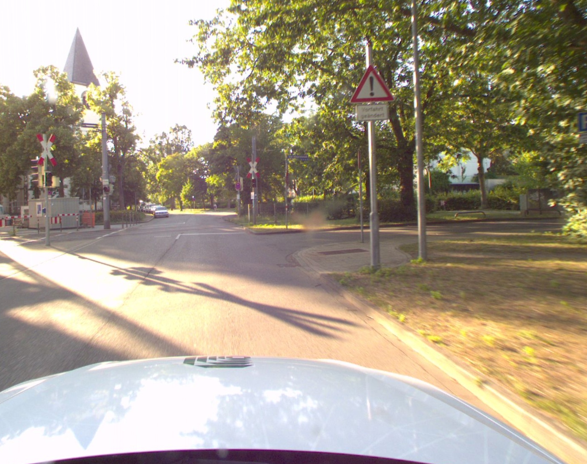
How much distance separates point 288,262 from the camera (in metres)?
11.1

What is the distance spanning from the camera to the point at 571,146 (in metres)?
10.9

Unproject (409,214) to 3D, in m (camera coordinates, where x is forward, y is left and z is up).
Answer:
(21.99, -5.50, 0.94)

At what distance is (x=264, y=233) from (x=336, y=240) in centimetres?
413

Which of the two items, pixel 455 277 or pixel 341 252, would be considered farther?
pixel 341 252

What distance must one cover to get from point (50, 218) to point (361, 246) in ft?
60.2

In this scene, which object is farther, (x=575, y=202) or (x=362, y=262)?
(x=575, y=202)

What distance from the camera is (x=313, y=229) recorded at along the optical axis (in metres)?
19.6

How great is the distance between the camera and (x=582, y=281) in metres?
7.30

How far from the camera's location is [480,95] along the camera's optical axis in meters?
23.5

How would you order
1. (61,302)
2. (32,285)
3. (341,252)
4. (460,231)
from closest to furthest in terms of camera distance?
1. (61,302)
2. (32,285)
3. (341,252)
4. (460,231)

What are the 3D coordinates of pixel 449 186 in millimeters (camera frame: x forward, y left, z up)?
(55727, -18563, 5795)

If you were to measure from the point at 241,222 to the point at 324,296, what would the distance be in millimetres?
22049

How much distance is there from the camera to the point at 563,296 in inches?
253

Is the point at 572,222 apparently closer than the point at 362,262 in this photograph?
No

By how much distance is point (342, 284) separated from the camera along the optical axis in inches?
294

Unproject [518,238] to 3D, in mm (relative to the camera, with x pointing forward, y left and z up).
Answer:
(13288, -6172, -123)

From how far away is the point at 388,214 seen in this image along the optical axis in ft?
69.8

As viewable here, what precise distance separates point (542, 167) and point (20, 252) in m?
16.5

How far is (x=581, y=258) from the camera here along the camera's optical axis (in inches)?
369

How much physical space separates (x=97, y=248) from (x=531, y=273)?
12799 millimetres

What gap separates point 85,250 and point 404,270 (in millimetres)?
10802

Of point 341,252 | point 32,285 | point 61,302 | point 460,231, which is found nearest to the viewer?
point 61,302
